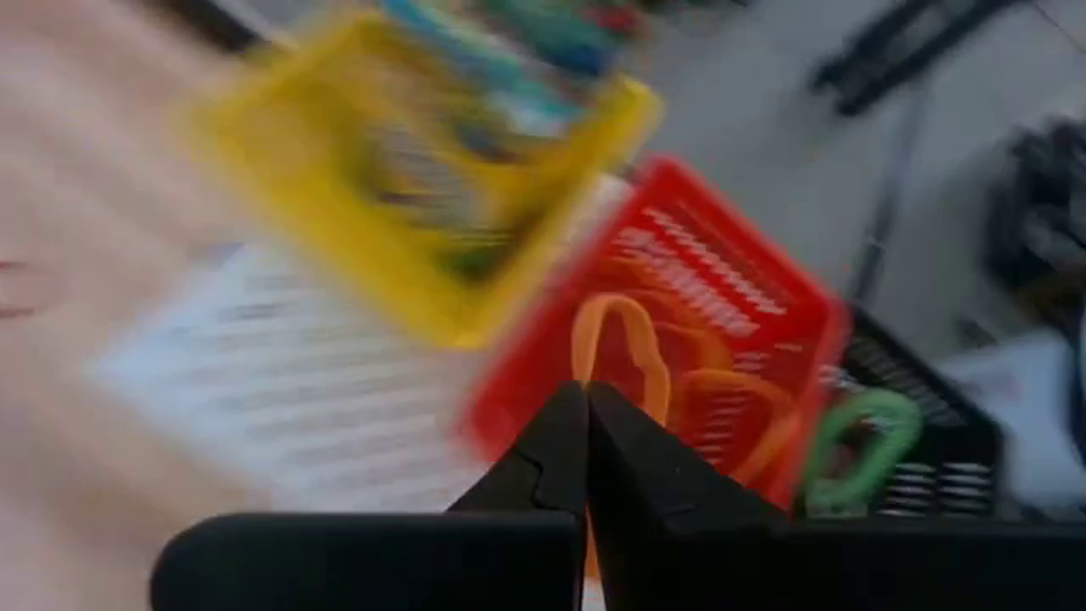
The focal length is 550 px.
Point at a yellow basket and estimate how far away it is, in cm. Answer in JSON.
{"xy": [268, 133], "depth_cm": 19.1}
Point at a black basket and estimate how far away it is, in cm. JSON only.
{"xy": [944, 477], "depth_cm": 27.0}
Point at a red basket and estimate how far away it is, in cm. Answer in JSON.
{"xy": [740, 311], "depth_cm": 26.7}
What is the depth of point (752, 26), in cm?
215.2
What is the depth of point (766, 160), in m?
1.891
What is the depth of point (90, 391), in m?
0.288
